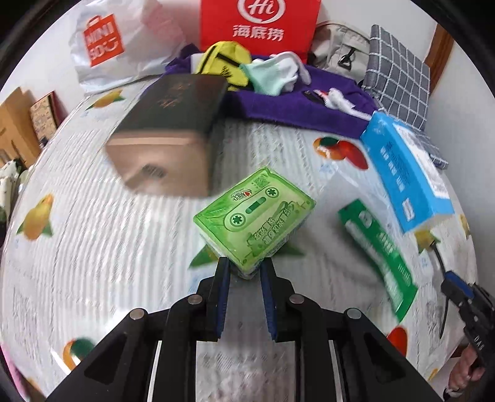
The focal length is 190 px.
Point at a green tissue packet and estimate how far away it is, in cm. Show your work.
Pixel: (251, 219)
Edges: (229, 190), (282, 245)
Apparent span = √((282 − 229)² + (245 − 190)²) = 76 px
Physical span ≈ 5.1 cm
Distance from the camera = focal length × physical span ÷ apparent span = 190 × 5.1 ÷ 76 = 12.7 cm
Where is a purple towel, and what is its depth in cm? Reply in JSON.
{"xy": [291, 108], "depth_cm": 19.5}
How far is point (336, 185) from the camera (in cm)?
18.3
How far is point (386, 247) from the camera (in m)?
0.145
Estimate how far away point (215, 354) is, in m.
0.103
